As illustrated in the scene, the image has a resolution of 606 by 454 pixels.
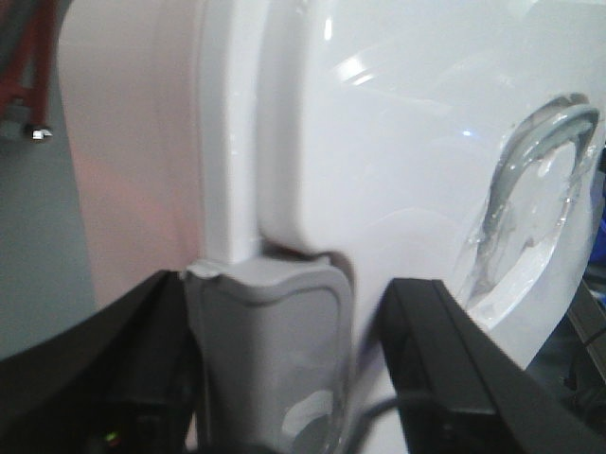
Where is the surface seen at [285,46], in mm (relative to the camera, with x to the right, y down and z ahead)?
(-1, -28, 83)

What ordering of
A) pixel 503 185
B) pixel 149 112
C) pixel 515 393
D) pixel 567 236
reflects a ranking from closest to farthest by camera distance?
1. pixel 515 393
2. pixel 149 112
3. pixel 503 185
4. pixel 567 236

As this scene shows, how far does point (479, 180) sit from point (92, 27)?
0.371 ft

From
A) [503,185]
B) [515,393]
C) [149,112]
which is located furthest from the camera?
[503,185]

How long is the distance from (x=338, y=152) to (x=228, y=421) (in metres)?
0.063

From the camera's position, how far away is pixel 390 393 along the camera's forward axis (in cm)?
14.0

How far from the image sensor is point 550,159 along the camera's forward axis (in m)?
0.183

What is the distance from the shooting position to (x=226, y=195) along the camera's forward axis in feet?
0.298

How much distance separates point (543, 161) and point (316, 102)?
12.9cm

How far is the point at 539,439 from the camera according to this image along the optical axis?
6.1 cm

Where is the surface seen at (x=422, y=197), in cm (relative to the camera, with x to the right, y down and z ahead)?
(3.2, -0.2, 11.6)

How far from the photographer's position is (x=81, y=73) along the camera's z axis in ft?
0.369

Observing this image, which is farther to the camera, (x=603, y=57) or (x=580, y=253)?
(x=580, y=253)

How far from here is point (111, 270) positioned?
5.43 inches

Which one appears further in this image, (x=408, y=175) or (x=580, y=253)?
(x=580, y=253)

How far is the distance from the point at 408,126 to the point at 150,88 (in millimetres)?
57

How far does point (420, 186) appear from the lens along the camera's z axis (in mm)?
114

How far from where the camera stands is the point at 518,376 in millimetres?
77

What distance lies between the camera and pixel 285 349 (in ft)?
0.310

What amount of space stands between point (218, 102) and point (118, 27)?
0.033 metres

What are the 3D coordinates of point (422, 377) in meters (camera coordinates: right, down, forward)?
(0.022, 0.029, 0.080)

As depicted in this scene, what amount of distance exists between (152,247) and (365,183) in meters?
0.053
